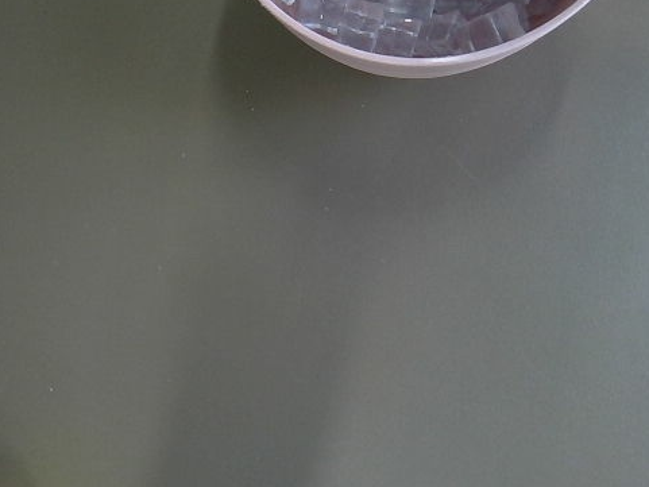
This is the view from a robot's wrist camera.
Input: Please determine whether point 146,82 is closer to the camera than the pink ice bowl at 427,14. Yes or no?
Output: no
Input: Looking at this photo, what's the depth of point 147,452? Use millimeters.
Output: Roughly 356 millimeters.
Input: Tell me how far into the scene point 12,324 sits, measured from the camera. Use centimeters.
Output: Looks like 36.8 centimeters.
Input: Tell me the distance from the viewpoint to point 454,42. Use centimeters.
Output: 30.1 centimeters from the camera.
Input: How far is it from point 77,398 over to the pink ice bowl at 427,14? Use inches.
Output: It's about 11.3 inches.
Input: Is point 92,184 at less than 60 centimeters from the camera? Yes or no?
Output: yes
